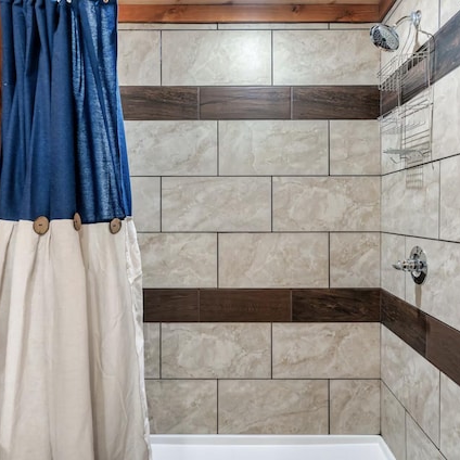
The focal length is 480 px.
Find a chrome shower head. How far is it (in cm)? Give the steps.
Pixel: (390, 33)
Opposite edges: (373, 43), (421, 14)
Apparent size = √((421 - 373)² + (43 - 14)²) = 56 px
Actual size ≈ 24.0 cm
Distance = focal length · actual size / apparent size = 480 · 24.0 / 56 = 205.7 cm
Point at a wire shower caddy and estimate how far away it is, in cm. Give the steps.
Pixel: (407, 111)
Opposite edges: (409, 187), (416, 30)
Apparent size = √((416 - 409)² + (187 - 30)²) = 157 px
Actual size ≈ 70.1 cm
Distance = focal length · actual size / apparent size = 480 · 70.1 / 157 = 214.3 cm
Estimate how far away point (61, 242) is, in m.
1.626
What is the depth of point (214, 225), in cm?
254.8
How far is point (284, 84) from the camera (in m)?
2.523
